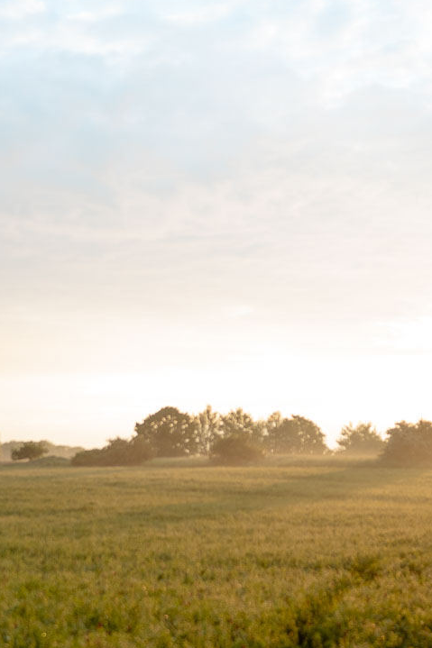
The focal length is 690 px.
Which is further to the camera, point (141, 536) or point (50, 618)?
point (141, 536)

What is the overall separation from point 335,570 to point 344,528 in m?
7.77

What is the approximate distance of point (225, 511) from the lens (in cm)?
2823

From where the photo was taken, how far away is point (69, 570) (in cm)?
1499

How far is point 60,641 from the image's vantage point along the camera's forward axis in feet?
31.3

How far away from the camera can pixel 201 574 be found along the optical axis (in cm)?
1492

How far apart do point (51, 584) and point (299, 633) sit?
5.12m

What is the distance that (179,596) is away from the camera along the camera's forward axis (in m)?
12.5

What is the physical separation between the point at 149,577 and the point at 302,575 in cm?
312

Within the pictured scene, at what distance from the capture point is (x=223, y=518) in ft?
83.5

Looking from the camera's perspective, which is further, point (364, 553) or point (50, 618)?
point (364, 553)

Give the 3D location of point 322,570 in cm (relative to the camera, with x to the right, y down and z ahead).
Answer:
(219, 526, 1529)

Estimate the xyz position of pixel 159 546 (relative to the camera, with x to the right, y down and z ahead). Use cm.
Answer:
(-154, 583, 1830)

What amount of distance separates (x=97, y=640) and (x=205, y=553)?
804 centimetres

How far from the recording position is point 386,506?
3167 cm

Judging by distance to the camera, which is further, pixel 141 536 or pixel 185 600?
pixel 141 536

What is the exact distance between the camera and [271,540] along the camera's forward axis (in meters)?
20.1

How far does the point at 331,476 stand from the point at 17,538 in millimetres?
41022

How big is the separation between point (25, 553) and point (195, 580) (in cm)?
532

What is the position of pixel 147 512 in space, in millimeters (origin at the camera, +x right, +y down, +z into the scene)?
(-2773, 7460, 27514)

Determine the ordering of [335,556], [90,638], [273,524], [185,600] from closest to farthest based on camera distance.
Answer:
[90,638] → [185,600] → [335,556] → [273,524]

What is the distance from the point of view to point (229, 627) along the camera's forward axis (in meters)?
10.6

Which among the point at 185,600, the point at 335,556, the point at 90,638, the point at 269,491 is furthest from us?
the point at 269,491
